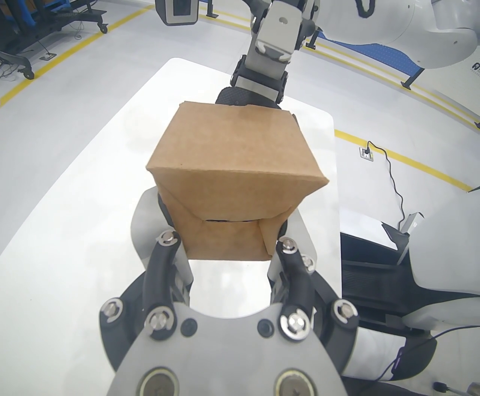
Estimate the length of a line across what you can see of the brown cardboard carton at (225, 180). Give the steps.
Physical span: about 8.0 cm
Edge pixels: (167, 208), (306, 144)
Span in pixels = sqrt((306 - 167)^2 + (208 - 144)^2) = 153 px
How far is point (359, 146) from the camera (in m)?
1.508
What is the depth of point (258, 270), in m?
0.328
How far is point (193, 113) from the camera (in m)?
0.114
